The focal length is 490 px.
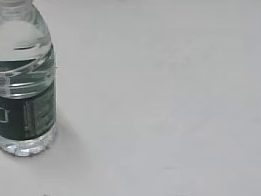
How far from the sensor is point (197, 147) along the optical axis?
46.8 centimetres

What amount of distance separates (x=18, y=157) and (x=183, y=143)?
15.5 centimetres

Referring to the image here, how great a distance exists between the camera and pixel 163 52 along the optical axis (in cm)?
56.3

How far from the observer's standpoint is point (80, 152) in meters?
0.450

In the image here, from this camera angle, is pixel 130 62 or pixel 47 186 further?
pixel 130 62

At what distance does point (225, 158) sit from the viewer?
46.1cm

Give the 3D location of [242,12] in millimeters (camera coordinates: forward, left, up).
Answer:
(634, -141, 108)

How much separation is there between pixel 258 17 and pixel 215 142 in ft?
0.739

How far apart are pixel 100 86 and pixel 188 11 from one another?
0.181m

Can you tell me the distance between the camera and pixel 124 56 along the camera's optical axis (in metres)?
0.552

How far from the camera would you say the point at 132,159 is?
449 mm

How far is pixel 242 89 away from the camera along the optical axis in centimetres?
53.1

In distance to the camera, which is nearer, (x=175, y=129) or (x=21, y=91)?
(x=21, y=91)

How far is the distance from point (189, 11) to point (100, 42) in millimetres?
132

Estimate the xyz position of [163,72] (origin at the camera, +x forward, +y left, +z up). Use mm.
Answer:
(538, -36, 28)

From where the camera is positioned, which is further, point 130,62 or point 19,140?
point 130,62

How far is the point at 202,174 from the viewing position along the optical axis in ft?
1.462
